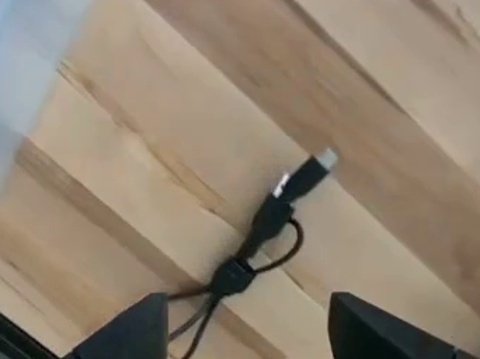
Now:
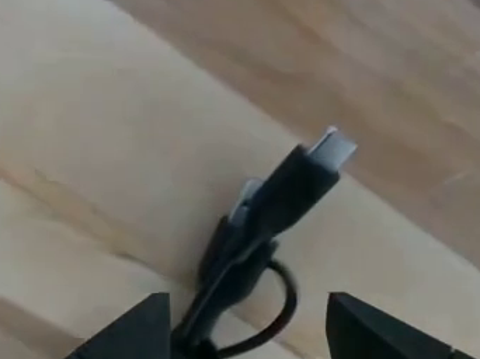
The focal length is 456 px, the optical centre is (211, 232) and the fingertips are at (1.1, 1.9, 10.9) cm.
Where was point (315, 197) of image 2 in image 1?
[316, 182]
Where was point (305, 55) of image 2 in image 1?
[317, 117]
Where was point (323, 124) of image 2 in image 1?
[322, 148]
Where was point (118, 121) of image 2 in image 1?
[224, 136]
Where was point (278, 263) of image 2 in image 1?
[294, 220]
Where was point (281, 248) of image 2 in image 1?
[296, 212]
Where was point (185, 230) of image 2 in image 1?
[248, 198]
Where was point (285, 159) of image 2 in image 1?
[303, 161]
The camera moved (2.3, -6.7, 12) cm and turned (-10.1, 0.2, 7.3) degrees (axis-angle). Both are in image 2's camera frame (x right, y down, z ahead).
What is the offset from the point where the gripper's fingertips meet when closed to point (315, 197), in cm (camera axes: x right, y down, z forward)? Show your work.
Same point in image 1: (316, 182)
Lens distortion: small
Corrected for the turn = (316, 182) rotated by (10.1, -0.2, -7.3) degrees = (306, 85)
Shift in y = 85 - 197 = -112 px
Pixels from centre = 85 - 232 = -147 px
Depth = (focal length * move down - pixels from centre * move ahead) / shift = (456 * (-6.7) - (-147) * 12) / (-112) = (-3055.2 - (-1764)) / (-112) = -1291.2 / (-112) = 11.5 cm
Right of the camera = (x - centre x) * depth / focal length = (315 - 211) * 11.5 / 456 = 2.6 cm
Down from the camera = (y - centre y) * depth / focal length = (197 - 232) * 11.5 / 456 = -0.9 cm
From the fingertips = (right, down, depth) - fingertips = (2.6, -0.9, 11.5) - (1.1, 1.9, 10.9) = (1.5, -2.8, 0.6) cm
Would closing now pinch that exact spot? no
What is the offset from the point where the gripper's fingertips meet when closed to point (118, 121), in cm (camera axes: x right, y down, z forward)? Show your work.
Same point in image 1: (224, 136)
Lens distortion: small
Corrected for the turn = (224, 136) rotated by (10.1, -0.2, -7.3) degrees = (205, 47)
Shift in x = 205 - 118 = 87 px
Pixels from centre = 205 - 211 = -6 px
Depth = (focal length * move right - pixels from centre * move ahead) / shift = (456 * 2.3 - (-6) * 12) / 87 = (1048.8 - (-72)) / 87 = 1120.8 / 87 = 12.9 cm
Right of the camera = (x - centre x) * depth / focal length = (118 - 211) * 12.9 / 456 = -2.6 cm
Down from the camera = (y - centre y) * depth / focal length = (121 - 232) * 12.9 / 456 = -3.1 cm
From the fingertips = (right, down, depth) - fingertips = (-2.6, -3.1, 12.9) - (1.1, 1.9, 10.9) = (-3.7, -5.0, 2.0) cm
Would closing now pinch that exact spot? no
